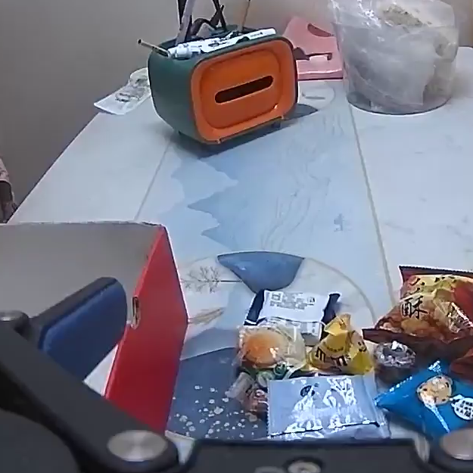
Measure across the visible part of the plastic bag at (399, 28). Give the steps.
True span ≈ 20.7 cm
Opposite edges: (332, 19), (458, 36)
Span in the image = √((458 − 332)² + (36 − 19)²) = 127 px
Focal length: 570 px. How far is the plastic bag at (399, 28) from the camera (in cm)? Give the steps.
Distance = focal length × true span / span in the image = 570 × 20.7 / 127 = 92.9 cm
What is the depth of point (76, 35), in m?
1.258
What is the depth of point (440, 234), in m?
0.599
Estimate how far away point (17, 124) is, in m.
1.361
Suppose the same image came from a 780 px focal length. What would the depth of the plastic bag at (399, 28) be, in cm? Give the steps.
Distance = focal length × true span / span in the image = 780 × 20.7 / 127 = 127.1 cm
